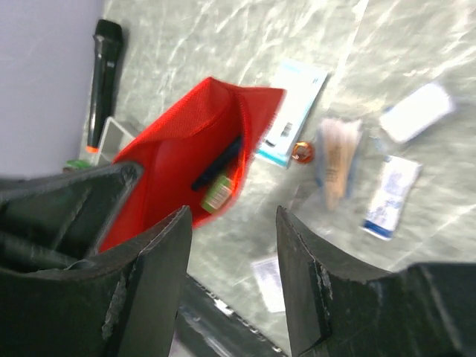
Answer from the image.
Is the red pouch at column 179, row 145 beyond where the jaws end up after a 160 mm advance along their pointing direction? Return JSON.
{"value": false}

The red pouch at column 179, row 145, left or right of the fingertips, and how much in millimeters? Return JSON. Use signs: + is right.
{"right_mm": -42}

